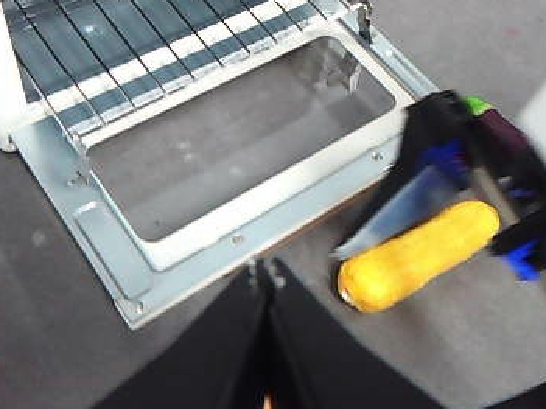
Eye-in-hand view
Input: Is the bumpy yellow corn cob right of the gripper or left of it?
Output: right
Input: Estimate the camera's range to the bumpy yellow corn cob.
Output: approx. 451 mm
